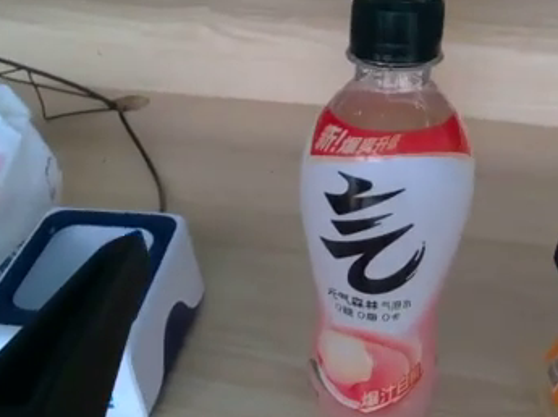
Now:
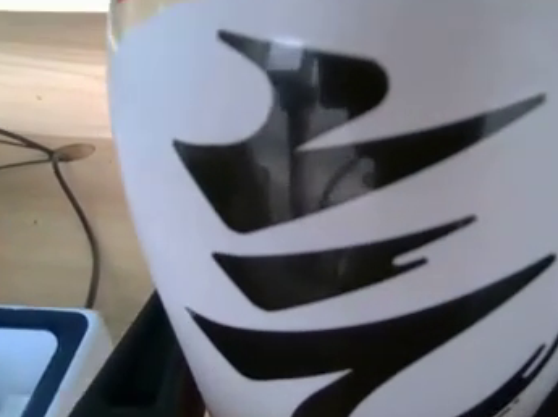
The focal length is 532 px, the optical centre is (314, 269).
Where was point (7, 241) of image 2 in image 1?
[81, 176]
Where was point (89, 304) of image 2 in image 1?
hidden
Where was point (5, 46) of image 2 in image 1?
[72, 3]
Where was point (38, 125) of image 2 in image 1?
[99, 78]
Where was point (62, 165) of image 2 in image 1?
[126, 114]
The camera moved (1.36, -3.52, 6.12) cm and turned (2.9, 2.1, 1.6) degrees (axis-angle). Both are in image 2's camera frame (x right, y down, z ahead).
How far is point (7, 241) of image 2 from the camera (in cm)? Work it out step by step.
In image 1: (81, 176)
Lens distortion: small
Without the rotation = (81, 176) rotated by (-2.9, -2.1, -1.6) degrees = (57, 209)
Parallax in x = 57 − 7 = 50 px
Pixels from centre = 57 − 314 = -257 px
Depth = (focal length × move right − pixels from centre × move ahead) ÷ parallax = (532 × 1.36 − (-257) × 6.12) ÷ 50 = (723.52 − (-1572.84)) ÷ 50 = 2296.36 ÷ 50 = 45.9 cm
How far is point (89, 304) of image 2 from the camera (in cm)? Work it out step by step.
In image 1: hidden, so can't triangulate
Estimated depth ≈ 37.4 cm
